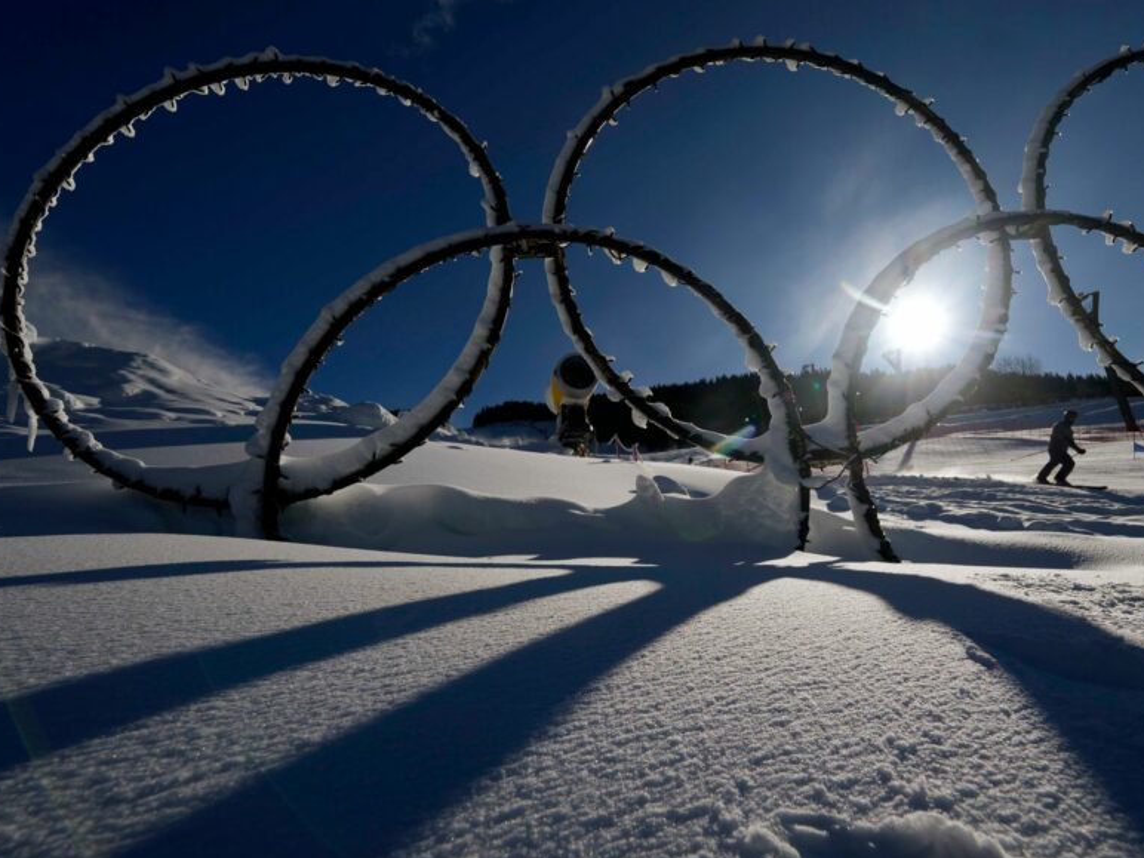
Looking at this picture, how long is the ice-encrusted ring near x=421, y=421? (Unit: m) Approx. 1.87 m.
